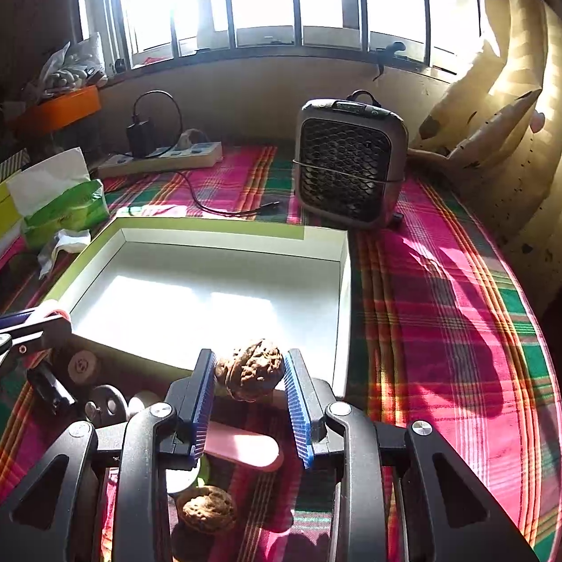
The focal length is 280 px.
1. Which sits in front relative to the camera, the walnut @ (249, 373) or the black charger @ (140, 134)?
I'd say the walnut.
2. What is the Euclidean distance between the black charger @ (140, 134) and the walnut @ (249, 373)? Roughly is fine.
They're about 50 centimeters apart.
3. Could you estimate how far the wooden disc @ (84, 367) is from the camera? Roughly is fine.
Roughly 17 centimeters.
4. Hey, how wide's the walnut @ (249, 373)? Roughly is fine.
Maybe 3 centimeters.
